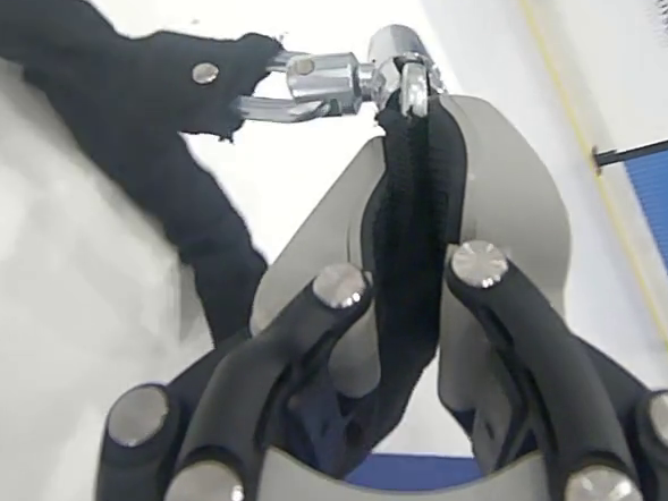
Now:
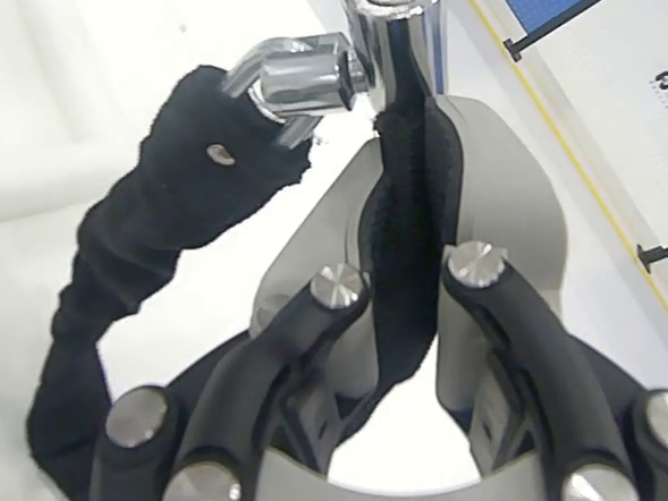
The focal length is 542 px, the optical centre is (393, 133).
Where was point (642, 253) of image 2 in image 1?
[596, 155]
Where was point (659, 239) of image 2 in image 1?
[615, 143]
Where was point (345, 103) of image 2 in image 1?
moved
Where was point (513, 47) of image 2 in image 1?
out of view
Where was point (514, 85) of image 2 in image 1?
out of view
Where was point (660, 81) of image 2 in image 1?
out of view
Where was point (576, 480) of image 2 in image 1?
on the gripper
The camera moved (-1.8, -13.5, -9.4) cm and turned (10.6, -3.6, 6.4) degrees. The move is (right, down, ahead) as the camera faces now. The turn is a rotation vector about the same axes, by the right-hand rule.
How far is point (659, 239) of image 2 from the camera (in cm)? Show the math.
Same point in image 1: (615, 143)
Lens distortion: small
Corrected for the turn = (615, 143) rotated by (-10.6, 3.6, -6.4) degrees = (666, 218)
Shift in y = 218 − 239 = -21 px
Pixels from centre = 218 − 133 = 85 px
Depth = (focal length × move down − pixels from centre × move ahead) / shift = (542 × (-13.5) − 85 × (-9.4)) / (-21) = (-7317 − (-799)) / (-21) = -6518 / (-21) = 310.4 cm
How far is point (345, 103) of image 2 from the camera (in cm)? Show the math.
Same point in image 1: it moved, so can't triangulate
Estimated depth ≈ 11.4 cm
